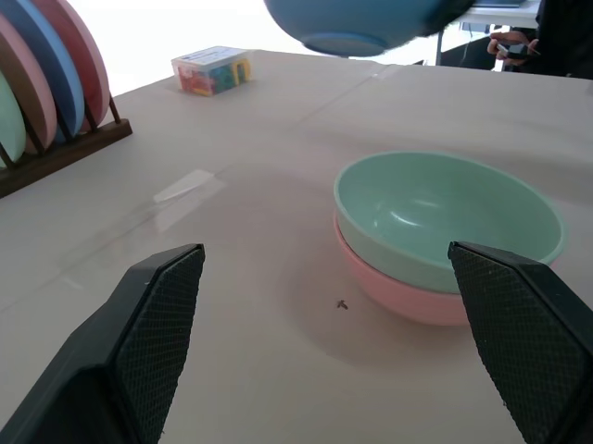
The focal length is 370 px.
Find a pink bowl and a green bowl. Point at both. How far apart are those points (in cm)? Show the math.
Pink bowl: at (421, 305), depth ≈ 20.3 cm
Green bowl: at (406, 203), depth ≈ 28.7 cm
Gap in the image plane ≈ 6.3 cm
Depth gap = 28.7 − 20.3 = 8.4 cm
Distance = √(gap in the image plane² + depth gap²) = √(6.3² + 8.4²) = 10.5 cm
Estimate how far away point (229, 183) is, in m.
0.40
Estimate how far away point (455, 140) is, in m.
0.44
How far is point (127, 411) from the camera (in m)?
0.06
